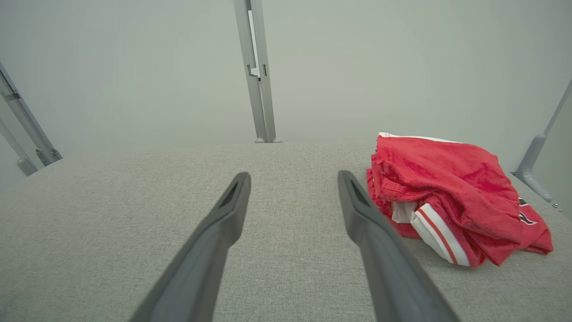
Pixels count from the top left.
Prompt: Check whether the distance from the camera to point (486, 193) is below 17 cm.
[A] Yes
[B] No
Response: [B] No

